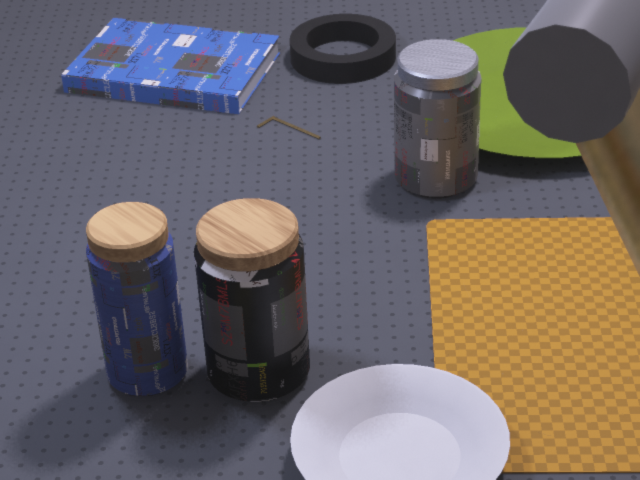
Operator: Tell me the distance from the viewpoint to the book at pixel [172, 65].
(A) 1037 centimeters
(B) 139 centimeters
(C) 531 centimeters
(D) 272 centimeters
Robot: B
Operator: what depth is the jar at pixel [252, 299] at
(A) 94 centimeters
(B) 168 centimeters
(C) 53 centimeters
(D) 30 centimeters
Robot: A
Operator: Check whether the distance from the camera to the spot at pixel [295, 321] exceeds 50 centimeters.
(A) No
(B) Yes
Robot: B
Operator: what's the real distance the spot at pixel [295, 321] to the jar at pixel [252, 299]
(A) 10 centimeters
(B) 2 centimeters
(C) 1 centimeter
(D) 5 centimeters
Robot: D
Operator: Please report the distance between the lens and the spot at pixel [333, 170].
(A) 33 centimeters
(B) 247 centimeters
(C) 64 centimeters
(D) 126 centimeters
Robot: D
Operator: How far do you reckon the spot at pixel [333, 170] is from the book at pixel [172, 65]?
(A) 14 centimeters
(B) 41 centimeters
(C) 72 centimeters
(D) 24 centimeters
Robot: D
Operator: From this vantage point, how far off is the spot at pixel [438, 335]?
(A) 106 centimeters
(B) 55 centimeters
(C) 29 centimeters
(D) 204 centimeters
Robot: A
